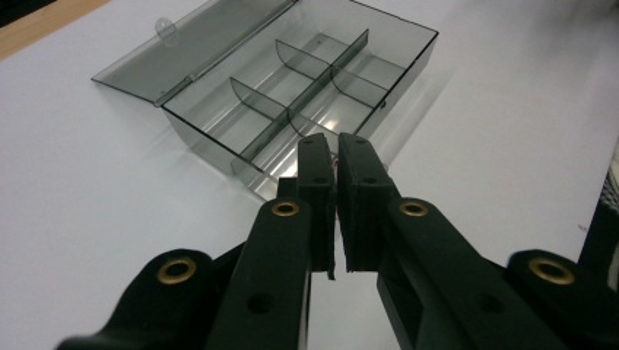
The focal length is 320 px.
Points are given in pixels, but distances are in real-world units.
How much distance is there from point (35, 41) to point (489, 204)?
18.58 inches

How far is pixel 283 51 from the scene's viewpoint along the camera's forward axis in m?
0.285

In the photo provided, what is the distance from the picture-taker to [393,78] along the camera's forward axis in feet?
0.944

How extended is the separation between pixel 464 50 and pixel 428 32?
78 millimetres

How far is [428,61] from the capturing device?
0.300 metres

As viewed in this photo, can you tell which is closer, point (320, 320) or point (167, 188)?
point (320, 320)

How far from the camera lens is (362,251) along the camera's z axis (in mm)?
87

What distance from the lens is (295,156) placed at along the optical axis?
0.804 feet

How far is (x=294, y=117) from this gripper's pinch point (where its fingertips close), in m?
0.155

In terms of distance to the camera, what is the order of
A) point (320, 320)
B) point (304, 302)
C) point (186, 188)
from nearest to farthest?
point (304, 302)
point (320, 320)
point (186, 188)

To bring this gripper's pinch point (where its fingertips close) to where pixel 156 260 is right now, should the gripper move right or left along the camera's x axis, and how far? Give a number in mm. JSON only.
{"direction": "left", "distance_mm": 36}

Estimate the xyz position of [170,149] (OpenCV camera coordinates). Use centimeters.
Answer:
(-11.3, -2.1, 25.5)

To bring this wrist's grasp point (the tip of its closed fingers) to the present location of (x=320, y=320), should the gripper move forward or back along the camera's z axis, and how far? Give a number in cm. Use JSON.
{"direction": "forward", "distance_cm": 7.8}

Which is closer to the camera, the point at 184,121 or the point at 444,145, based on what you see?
the point at 184,121

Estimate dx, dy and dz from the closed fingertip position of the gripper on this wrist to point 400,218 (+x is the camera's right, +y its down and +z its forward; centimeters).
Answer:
(1.6, 1.5, -3.4)

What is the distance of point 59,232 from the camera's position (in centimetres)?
22.0

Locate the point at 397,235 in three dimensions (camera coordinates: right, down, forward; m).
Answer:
(0.020, 0.013, 0.071)

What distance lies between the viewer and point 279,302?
0.169 ft

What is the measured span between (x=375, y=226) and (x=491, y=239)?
6.39 inches

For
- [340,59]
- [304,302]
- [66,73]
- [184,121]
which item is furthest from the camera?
[66,73]

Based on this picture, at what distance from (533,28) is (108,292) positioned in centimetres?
43.9

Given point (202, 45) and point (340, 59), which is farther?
point (202, 45)

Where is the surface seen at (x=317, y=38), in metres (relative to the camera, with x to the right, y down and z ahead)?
(0.008, -0.138, 0.320)

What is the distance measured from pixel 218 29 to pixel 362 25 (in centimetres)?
15.2

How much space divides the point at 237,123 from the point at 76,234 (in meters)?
0.140

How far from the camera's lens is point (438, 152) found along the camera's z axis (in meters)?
0.246

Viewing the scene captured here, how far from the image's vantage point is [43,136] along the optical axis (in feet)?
0.873
